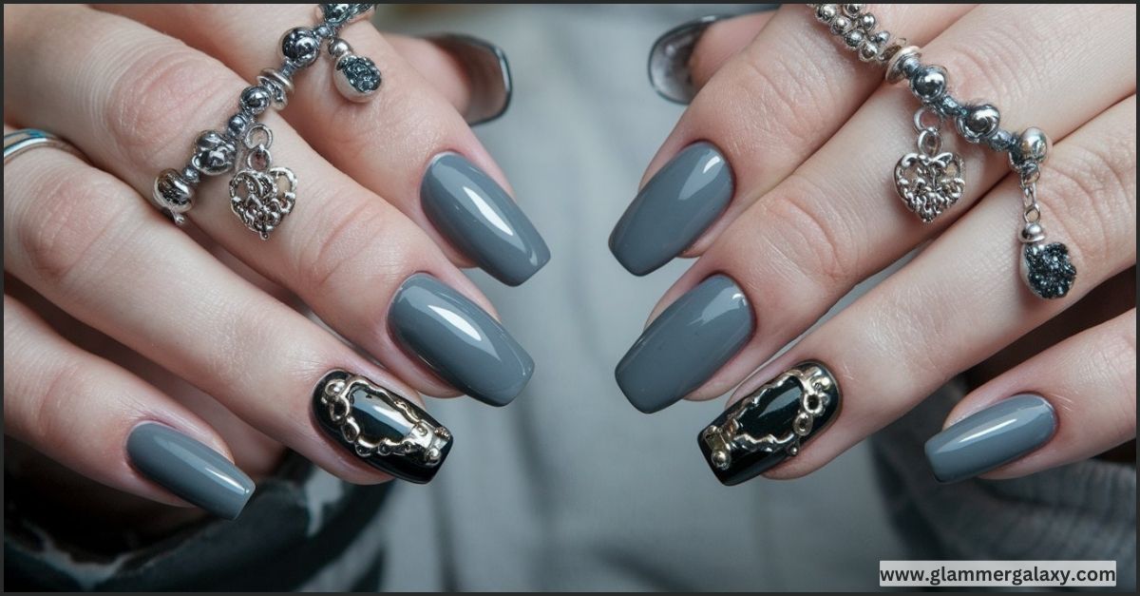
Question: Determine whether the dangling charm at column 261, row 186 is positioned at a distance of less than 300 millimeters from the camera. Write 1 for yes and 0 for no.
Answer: 1

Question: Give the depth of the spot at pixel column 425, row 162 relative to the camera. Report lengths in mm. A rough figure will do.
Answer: About 164 millimeters

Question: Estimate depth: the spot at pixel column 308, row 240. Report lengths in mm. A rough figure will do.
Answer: About 160 millimeters

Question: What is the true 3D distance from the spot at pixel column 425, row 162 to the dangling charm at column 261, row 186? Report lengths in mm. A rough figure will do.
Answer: About 23 millimeters

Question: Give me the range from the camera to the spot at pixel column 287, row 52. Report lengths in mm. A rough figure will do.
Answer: About 161 millimeters

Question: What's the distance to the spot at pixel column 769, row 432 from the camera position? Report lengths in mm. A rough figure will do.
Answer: About 160 millimeters

